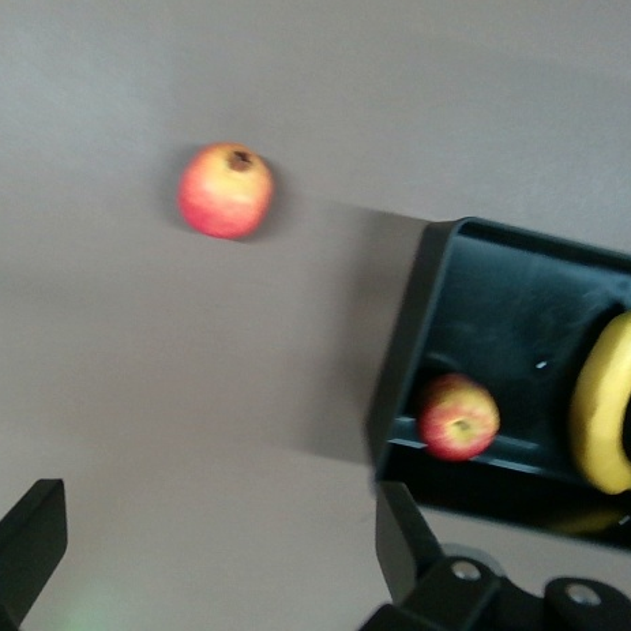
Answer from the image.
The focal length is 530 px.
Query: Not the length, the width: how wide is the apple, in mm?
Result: That'd be about 72 millimetres.
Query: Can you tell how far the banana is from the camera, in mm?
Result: It's about 478 millimetres away.
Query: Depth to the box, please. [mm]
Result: Depth: 430 millimetres.
